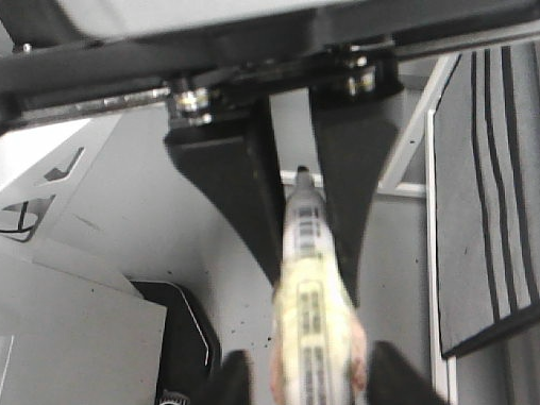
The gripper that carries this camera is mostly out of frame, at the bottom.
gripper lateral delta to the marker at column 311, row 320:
0.1 centimeters left
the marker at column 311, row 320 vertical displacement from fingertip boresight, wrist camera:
1.7 centimeters up
